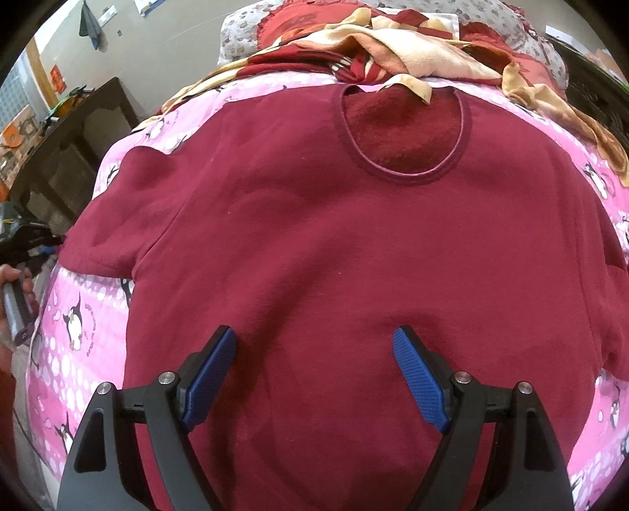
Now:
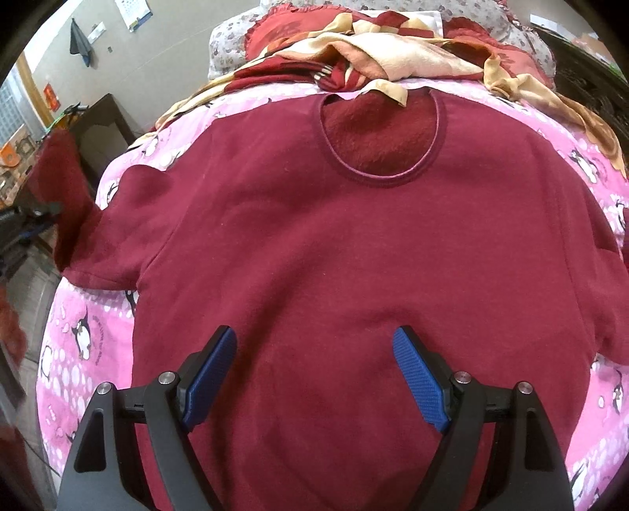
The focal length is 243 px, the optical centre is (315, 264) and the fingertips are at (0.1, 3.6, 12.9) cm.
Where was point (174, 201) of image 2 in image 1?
[179, 185]
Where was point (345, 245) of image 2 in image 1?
[364, 244]
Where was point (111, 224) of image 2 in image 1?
[110, 207]
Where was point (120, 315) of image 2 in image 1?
[114, 304]
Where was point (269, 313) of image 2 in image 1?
[279, 312]
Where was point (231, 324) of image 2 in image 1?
[236, 322]
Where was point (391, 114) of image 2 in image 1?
[415, 111]
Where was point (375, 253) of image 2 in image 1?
[395, 254]
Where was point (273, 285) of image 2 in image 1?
[285, 281]
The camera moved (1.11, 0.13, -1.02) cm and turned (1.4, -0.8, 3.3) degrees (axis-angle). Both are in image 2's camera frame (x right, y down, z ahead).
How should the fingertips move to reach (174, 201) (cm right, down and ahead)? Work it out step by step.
In image 1: (179, 185)
Lens distortion: too large to triangulate
Depth by eye ≈ 19.7 cm
Right of the camera ≈ -13.3 cm
Down from the camera ≈ -6.0 cm
From the fingertips = (right, down, depth) − fingertips = (-13.3, -6.0, 19.7) − (0.1, 3.6, 12.9) = (-13.4, -9.6, 6.8) cm
If I closed now, would that point be between the fingertips? no
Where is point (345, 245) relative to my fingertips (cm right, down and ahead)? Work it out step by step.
In image 1: (364, 244)
Lens distortion: small
Corrected for the turn = (364, 244) rotated by (-1.4, 0.8, -3.3) degrees = (366, 247)
Parallax in x = 366 − 345 = 21 px
Pixels from centre = 366 − 315 = 51 px
Depth = (focal length × move right − pixels from centre × move ahead) ÷ parallax = (243 × 1.11 − 51 × (-1.02)) ÷ 21 = (269.73 − (-52.02)) ÷ 21 = 321.75 ÷ 21 = 15.3 cm
Right of the camera = (x − centre x) × depth ÷ focal length = (345 − 315) × 15.3 ÷ 243 = 1.9 cm
Down from the camera = (y − centre y) × depth ÷ focal length = (245 − 264) × 15.3 ÷ 243 = -1.2 cm
From the fingertips = (right, down, depth) − fingertips = (1.9, -1.2, 15.3) − (0.1, 3.6, 12.9) = (1.8, -4.8, 2.4) cm
If I closed now, would that point be between the fingertips? no
